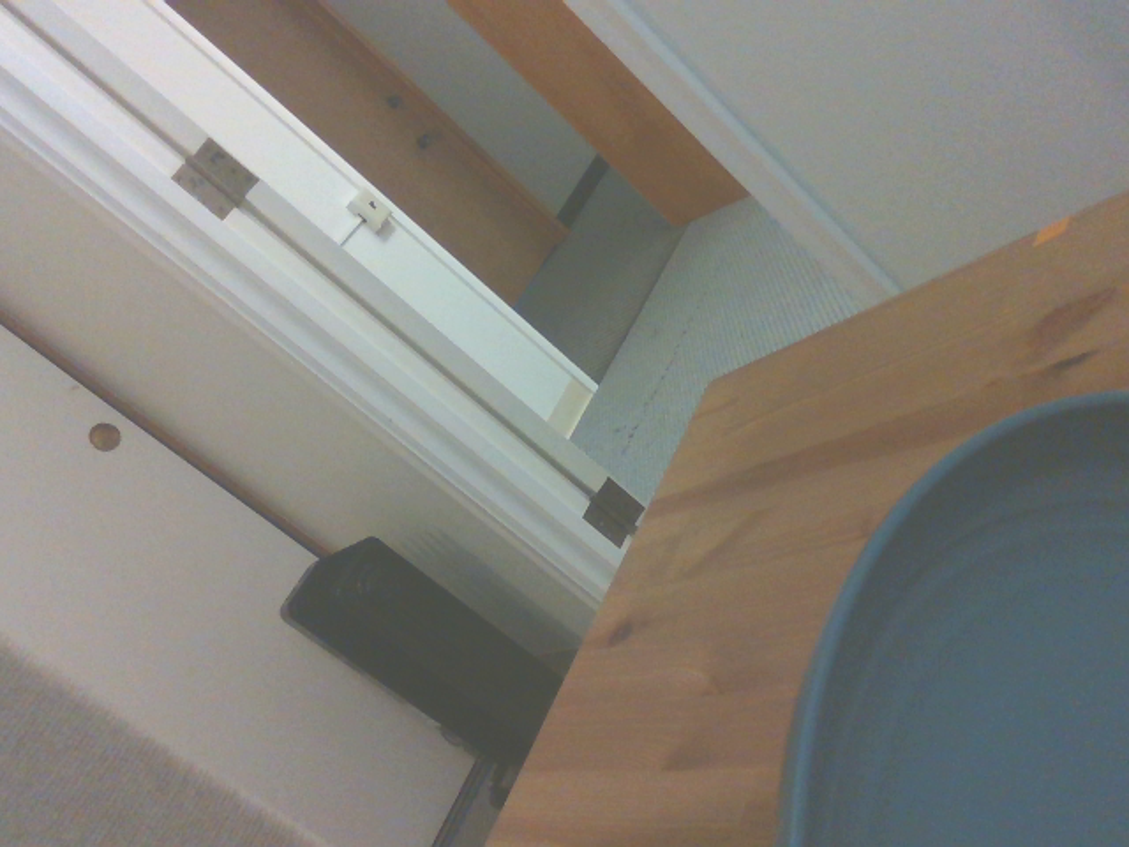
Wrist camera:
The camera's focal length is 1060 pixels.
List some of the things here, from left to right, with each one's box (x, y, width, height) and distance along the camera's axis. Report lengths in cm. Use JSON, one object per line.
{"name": "white door", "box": [0, 0, 623, 633], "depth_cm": 171.2}
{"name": "white door", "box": [14, 0, 582, 431], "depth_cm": 298.6}
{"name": "wooden door", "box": [448, 0, 300, 226], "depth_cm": 386.1}

